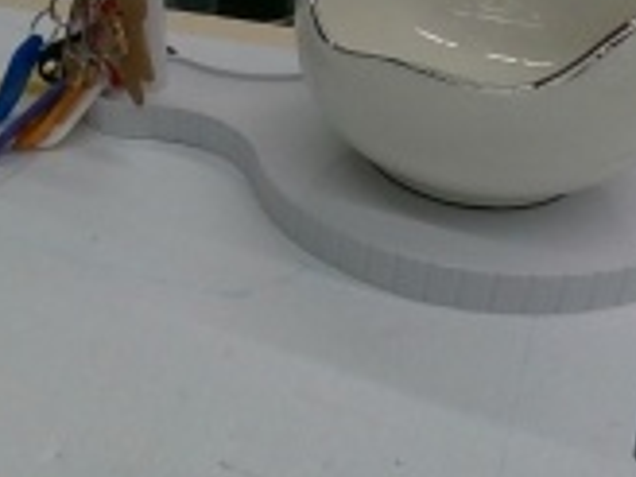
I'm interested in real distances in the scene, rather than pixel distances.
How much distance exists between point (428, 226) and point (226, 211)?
0.074m

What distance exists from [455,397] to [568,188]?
0.080 metres

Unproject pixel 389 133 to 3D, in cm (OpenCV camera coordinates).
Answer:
(2.1, -3.2, 27.2)

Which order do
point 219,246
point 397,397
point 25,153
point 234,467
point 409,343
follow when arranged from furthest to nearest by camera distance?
1. point 25,153
2. point 219,246
3. point 409,343
4. point 397,397
5. point 234,467

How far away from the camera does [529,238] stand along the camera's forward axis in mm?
289

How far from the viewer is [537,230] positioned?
0.294m

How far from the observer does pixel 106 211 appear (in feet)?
1.014

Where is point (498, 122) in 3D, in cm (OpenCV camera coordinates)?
(4.9, -3.3, 25.4)

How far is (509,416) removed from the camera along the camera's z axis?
0.788ft

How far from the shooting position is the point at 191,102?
35.6 cm

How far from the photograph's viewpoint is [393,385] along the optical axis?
24.6 cm

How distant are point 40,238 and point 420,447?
0.151 meters

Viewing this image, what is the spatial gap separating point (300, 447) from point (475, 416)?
50 mm

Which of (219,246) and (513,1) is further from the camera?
(513,1)

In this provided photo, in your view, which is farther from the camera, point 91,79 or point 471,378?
point 91,79

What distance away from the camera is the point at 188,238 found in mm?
299

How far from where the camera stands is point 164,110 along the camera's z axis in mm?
353

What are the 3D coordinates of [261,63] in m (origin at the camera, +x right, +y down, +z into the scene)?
(-0.029, -0.087, 0.427)

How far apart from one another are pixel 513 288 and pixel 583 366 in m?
0.030

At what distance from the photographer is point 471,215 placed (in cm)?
29.8

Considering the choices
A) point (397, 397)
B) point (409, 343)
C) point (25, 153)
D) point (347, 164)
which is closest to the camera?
point (397, 397)

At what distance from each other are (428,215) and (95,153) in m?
0.141

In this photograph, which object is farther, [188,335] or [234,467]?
[188,335]
